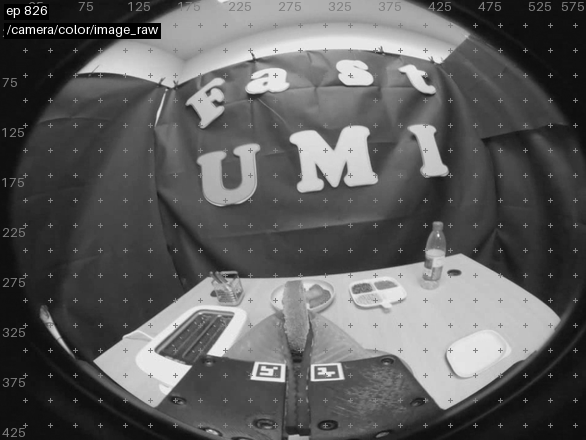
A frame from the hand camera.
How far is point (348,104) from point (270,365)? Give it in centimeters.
101.2
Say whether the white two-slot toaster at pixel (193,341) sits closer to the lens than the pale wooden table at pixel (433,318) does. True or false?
true
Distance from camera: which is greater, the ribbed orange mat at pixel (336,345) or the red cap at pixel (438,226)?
red cap
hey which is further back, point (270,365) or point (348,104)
point (348,104)
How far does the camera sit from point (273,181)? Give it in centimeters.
84.5
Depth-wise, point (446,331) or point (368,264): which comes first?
point (446,331)
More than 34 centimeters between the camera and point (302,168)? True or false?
true
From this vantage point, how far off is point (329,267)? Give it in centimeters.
84.8
